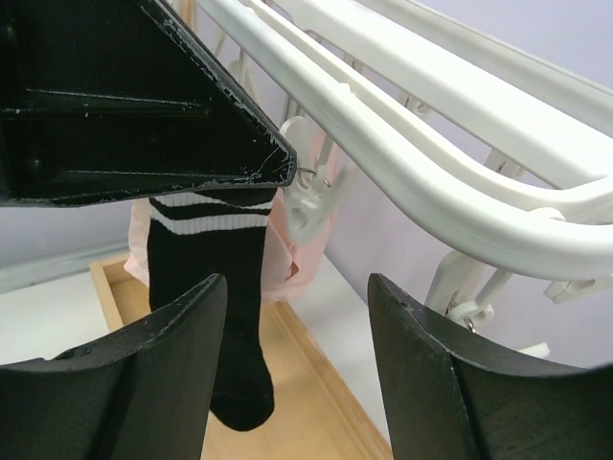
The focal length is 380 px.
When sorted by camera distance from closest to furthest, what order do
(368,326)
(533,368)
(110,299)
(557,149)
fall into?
(533,368) < (557,149) < (110,299) < (368,326)

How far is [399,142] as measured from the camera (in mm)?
90

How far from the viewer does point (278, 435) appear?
1.527ft

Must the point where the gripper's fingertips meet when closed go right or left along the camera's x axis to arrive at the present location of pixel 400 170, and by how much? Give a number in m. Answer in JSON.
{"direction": "right", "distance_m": 0.025}

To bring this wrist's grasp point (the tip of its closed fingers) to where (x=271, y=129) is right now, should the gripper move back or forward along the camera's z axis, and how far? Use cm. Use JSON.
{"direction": "back", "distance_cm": 3.4}

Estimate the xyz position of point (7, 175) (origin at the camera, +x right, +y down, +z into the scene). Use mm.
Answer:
(-69, -13, 85)

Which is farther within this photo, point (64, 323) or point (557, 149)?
point (64, 323)

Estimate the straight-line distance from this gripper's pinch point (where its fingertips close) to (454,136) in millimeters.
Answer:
381

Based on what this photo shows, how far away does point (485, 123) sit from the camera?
12.2 cm

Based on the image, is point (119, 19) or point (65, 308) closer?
point (119, 19)

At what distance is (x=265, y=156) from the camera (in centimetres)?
11.7

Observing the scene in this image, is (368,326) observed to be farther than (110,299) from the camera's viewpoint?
Yes

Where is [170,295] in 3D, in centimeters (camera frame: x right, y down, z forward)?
(-7.9, 3.6, 21.7)

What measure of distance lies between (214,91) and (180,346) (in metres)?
0.067

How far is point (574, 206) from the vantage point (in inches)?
3.22

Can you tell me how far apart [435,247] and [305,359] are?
0.803ft

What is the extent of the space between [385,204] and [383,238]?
56mm

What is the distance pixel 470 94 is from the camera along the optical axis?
0.416ft

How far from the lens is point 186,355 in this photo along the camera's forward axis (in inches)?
3.82

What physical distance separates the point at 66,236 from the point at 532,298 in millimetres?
696

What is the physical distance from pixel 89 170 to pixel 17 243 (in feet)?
2.061

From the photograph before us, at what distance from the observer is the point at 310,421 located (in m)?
0.487

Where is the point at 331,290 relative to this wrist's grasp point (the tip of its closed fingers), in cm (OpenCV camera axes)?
(4.9, 8.2, 52.0)

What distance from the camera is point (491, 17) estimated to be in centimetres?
39.7

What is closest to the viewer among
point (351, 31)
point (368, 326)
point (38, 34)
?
point (38, 34)

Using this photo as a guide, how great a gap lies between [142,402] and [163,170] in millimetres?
63

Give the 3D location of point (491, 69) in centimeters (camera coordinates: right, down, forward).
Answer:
(8.9, -7.8, 17.8)
